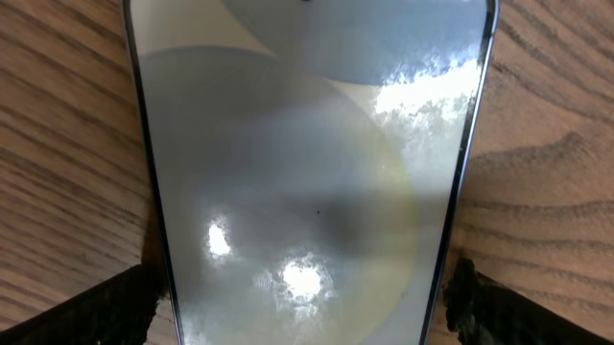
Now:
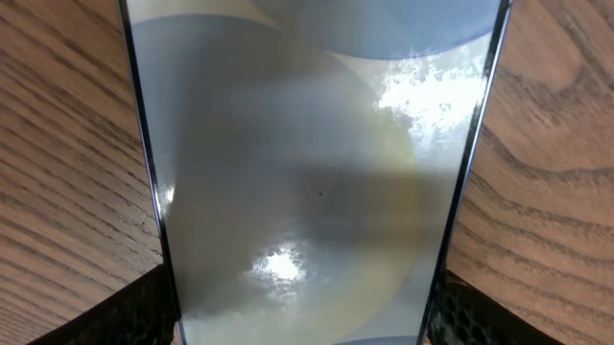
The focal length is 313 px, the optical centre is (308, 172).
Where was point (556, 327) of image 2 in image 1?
hidden
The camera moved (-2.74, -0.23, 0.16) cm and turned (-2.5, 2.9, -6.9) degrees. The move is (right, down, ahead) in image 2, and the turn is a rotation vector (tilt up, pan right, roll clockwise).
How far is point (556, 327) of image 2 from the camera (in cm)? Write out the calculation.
In image 1: hidden, so can't triangulate
Depth ~ 10.5 cm
